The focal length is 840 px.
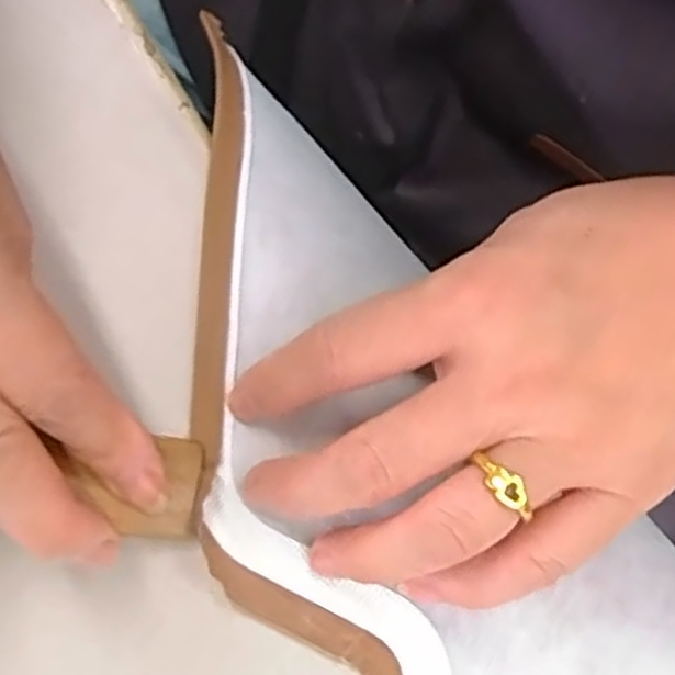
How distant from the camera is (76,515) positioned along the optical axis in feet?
0.662

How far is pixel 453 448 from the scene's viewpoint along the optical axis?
0.192 m

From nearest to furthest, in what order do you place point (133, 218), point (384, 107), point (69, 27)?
1. point (133, 218)
2. point (69, 27)
3. point (384, 107)

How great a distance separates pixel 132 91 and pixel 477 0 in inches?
5.46

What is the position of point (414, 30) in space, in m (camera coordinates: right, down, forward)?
(0.033, -0.126, 0.361)

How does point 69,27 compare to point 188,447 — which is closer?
point 188,447

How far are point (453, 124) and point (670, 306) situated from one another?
23.0 cm

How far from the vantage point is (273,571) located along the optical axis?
0.223m

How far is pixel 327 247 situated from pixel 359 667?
12.8 centimetres

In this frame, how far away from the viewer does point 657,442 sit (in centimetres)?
19.1

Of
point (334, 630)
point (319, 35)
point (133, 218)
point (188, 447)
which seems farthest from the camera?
point (319, 35)

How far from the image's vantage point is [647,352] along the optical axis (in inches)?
7.45

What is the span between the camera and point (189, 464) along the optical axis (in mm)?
237

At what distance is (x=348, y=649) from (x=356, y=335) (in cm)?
8.2

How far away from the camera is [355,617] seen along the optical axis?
216mm

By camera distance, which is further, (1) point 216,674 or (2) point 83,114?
(2) point 83,114

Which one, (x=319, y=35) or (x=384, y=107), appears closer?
(x=384, y=107)

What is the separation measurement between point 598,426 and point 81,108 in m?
0.194

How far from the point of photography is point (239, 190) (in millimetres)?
269

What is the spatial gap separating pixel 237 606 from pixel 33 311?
0.296ft

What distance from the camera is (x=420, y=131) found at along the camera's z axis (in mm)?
402

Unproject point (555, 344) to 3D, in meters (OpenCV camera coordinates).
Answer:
(0.051, 0.001, 0.192)

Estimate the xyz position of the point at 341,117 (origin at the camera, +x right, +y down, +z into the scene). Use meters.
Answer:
(0.004, -0.117, 0.470)
